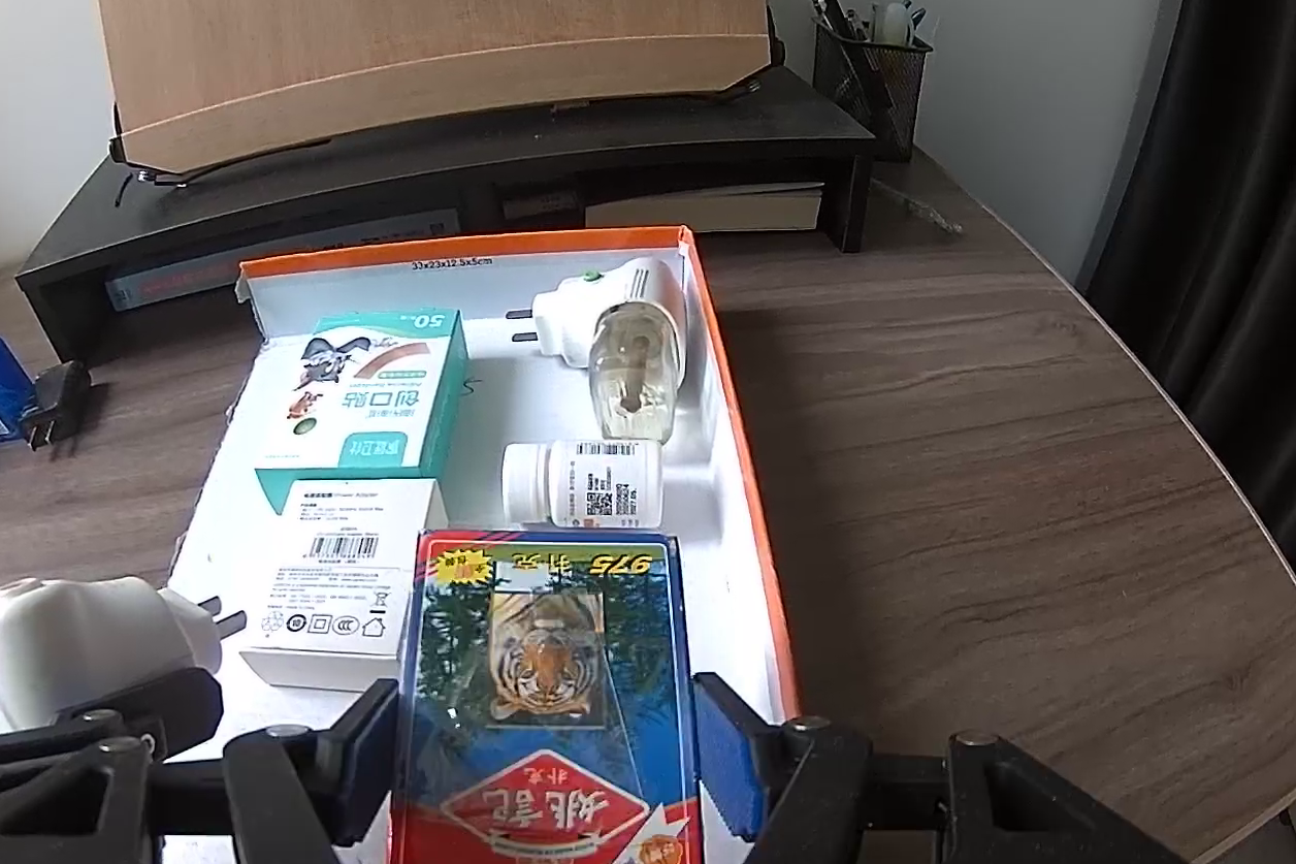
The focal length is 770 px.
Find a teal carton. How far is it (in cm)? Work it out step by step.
Position in the image: (373, 397)
Endpoints: (266, 422), (464, 380)
Size in the image = sqrt((464 - 266)**2 + (422 - 380)**2) = 202 px
Real size ~ 8.6 cm
Distance from the camera = focal length * real size / size in the image = 770 * 8.6 / 202 = 32.8 cm
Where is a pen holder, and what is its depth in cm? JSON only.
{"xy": [883, 104], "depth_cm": 47.3}
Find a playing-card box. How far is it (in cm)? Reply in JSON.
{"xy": [545, 729], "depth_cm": 13.0}
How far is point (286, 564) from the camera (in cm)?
26.0
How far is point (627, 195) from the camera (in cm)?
40.5
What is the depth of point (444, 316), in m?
0.339
